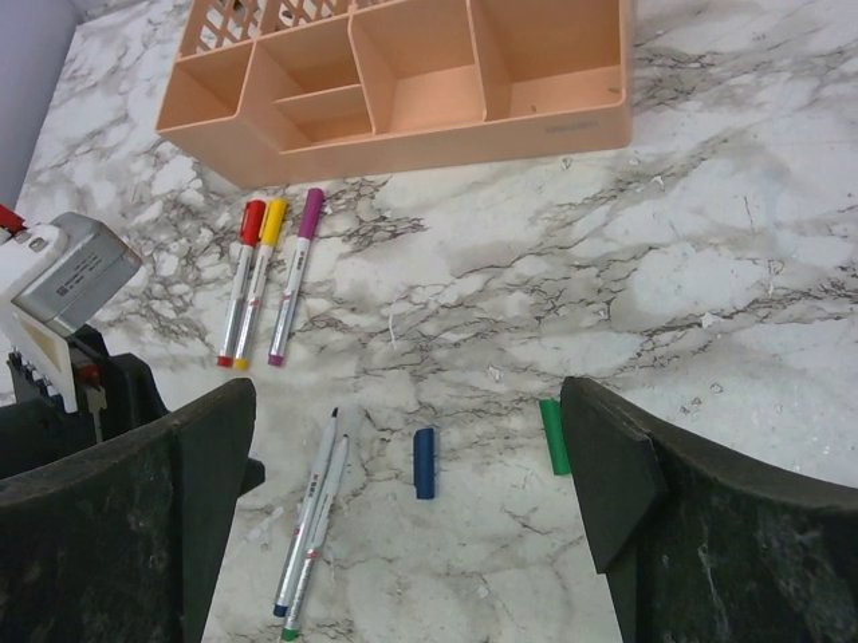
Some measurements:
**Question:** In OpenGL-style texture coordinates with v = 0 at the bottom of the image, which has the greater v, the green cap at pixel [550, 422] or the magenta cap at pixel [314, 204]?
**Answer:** the magenta cap

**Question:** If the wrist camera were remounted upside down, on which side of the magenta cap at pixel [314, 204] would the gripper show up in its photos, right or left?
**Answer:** left

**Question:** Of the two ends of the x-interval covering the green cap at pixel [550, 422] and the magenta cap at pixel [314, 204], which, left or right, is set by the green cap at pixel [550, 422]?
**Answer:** right

